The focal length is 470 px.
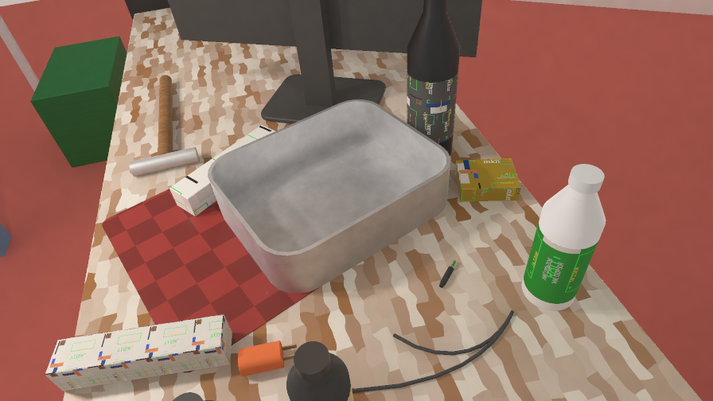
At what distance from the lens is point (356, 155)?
0.81 meters

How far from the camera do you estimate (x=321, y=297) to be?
1.992ft

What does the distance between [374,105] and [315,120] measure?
10.0 cm

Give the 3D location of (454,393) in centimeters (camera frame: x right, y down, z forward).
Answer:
(10.5, 20.5, 50.5)

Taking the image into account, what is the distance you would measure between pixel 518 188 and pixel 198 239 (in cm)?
47.3

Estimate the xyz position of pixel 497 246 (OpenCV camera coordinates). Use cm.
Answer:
(19.3, 6.2, 64.7)

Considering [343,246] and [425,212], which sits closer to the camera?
[343,246]

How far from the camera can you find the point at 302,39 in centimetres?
83.0

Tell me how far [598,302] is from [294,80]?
27.88 inches

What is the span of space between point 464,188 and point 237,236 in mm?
339

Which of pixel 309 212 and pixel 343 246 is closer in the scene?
pixel 343 246

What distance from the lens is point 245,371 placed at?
52.4cm

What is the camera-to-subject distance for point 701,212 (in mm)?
1892

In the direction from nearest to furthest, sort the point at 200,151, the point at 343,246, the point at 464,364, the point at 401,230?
the point at 464,364, the point at 343,246, the point at 401,230, the point at 200,151

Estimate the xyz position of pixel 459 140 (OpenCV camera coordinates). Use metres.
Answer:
(0.179, -0.104, 0.824)

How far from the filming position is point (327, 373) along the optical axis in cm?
39.9

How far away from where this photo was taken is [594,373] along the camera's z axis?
510 millimetres

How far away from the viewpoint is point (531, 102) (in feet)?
8.36

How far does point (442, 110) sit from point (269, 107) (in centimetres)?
37.2

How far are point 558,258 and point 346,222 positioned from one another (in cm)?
29.8

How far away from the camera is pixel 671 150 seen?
7.144 feet

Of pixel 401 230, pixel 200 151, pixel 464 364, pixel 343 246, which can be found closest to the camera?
pixel 464 364

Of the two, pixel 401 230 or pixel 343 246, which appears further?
pixel 401 230
